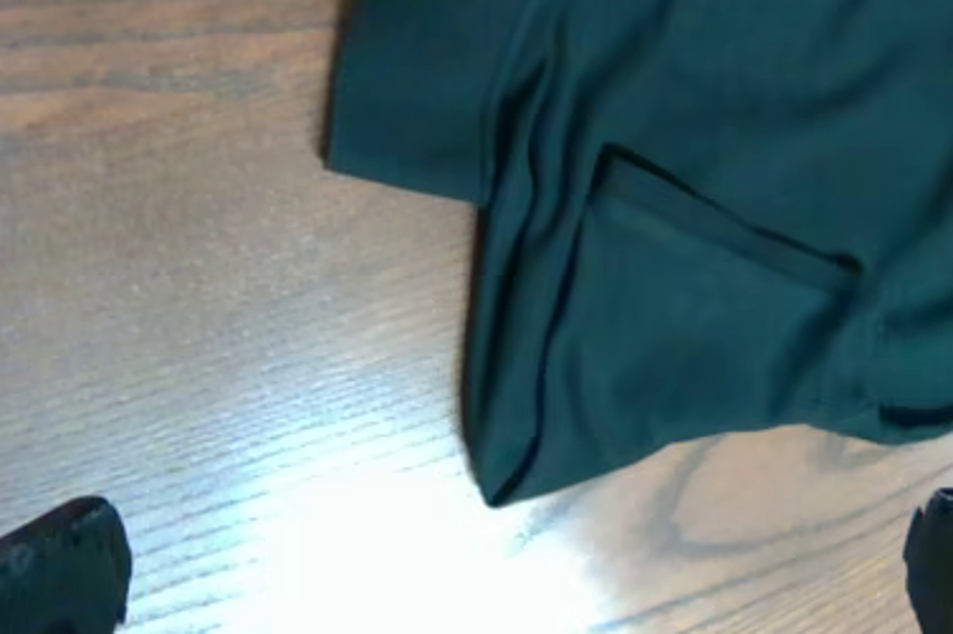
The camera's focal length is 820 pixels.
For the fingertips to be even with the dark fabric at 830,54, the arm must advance 31 cm.
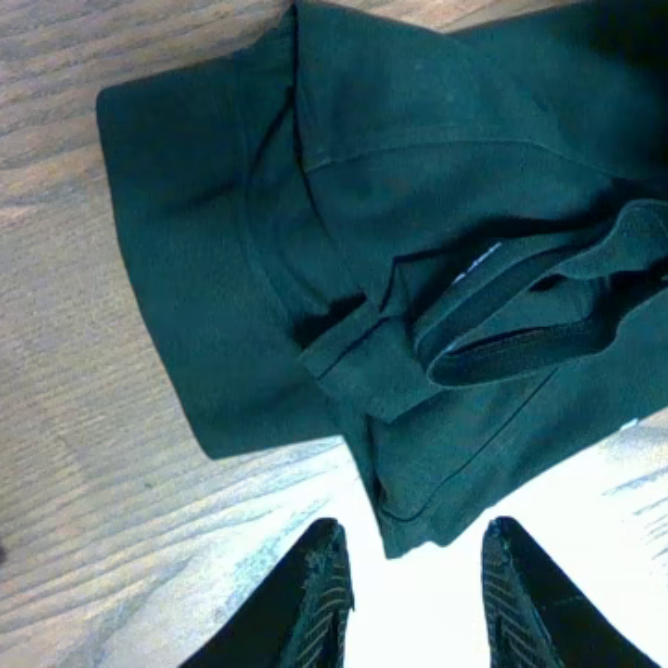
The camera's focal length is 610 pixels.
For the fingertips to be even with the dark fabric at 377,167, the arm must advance 21 cm.
